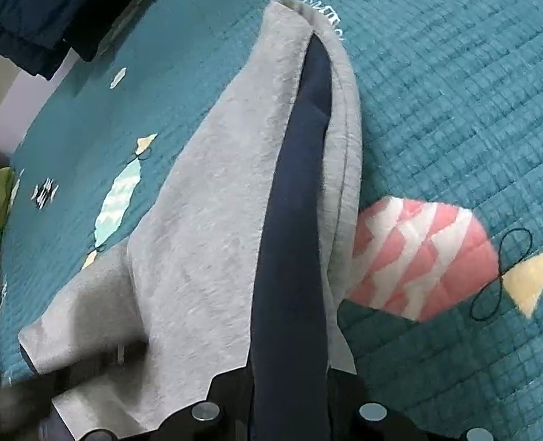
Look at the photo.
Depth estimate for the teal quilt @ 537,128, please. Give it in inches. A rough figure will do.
6
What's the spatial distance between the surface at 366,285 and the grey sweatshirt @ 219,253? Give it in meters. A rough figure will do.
0.10
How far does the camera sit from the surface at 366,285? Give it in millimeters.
182
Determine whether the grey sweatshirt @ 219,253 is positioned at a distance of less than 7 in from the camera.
No
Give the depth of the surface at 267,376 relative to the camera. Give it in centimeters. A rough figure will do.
8
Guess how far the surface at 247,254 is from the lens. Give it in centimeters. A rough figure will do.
21
